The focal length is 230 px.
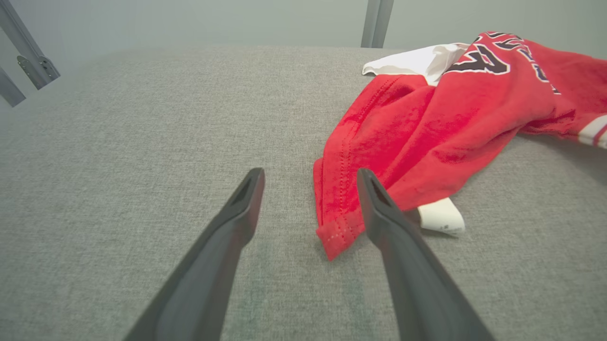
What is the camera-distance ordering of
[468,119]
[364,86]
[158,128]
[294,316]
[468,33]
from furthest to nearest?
[468,33] → [364,86] → [158,128] → [468,119] → [294,316]

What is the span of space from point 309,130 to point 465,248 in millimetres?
140

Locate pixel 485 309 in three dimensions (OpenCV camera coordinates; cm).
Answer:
(9.8, 8.0, 12.0)

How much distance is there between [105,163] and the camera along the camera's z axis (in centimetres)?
17.7

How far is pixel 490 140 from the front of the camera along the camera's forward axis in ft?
0.538

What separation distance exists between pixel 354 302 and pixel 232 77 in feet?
0.841

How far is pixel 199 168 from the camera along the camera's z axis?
17.4 cm

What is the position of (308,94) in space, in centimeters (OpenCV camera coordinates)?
(0.5, -7.2, 24.7)

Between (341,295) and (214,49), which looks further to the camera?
(214,49)

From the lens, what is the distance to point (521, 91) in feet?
0.574

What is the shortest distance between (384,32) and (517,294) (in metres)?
0.705

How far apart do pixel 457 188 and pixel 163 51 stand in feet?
1.351

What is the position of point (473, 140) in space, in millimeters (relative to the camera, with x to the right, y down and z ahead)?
(114, -14, 153)

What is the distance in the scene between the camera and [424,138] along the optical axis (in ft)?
0.532

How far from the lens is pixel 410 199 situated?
0.133m

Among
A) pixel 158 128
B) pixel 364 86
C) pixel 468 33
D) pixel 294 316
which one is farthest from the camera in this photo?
pixel 468 33

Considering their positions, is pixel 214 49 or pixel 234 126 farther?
pixel 214 49

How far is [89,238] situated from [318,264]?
0.142 metres

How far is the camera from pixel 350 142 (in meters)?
0.163

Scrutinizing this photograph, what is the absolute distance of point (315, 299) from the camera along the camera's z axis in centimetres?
12.2

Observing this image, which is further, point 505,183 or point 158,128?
point 158,128

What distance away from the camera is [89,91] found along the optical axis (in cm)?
26.0

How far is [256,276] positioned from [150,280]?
5.9 cm
